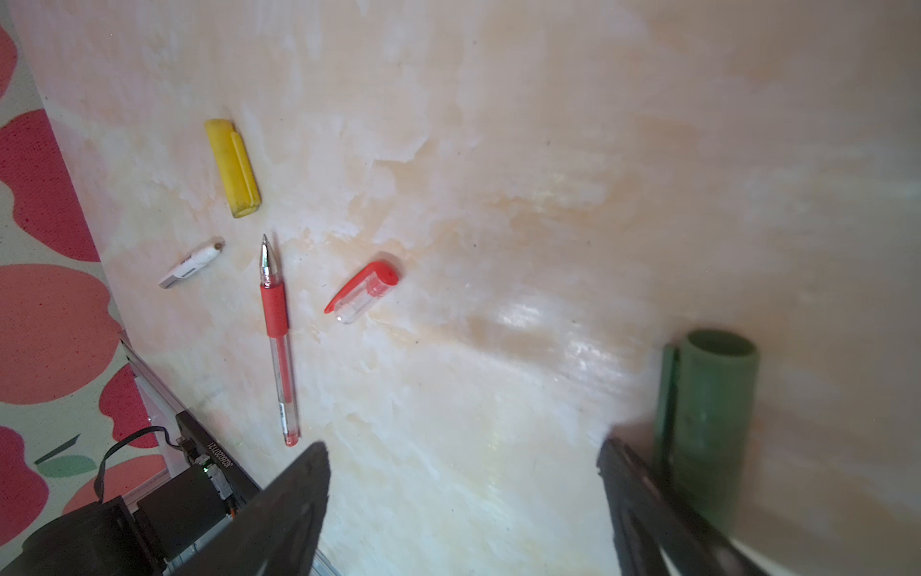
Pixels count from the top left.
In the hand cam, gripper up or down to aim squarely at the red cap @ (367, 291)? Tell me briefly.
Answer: Up, toward the red cap @ (367, 291).
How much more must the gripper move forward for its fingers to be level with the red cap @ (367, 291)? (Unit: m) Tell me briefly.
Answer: About 0.049m, forward only.
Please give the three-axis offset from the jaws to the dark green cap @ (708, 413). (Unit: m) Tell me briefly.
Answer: 0.053m right, 0.032m up and 0.012m back in the gripper frame.
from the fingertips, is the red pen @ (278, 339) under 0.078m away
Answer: nope
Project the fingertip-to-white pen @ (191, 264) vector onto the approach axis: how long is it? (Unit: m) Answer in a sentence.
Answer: The white pen @ (191, 264) is 0.134m ahead.
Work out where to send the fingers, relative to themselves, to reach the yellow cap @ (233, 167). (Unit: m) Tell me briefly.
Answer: 0.111m left, 0.063m up and 0.096m forward in the gripper frame.
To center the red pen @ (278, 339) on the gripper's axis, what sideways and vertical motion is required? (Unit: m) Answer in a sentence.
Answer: To line the gripper up with the red pen @ (278, 339) in its own frame, it should move 0.105m left and 0.022m down.
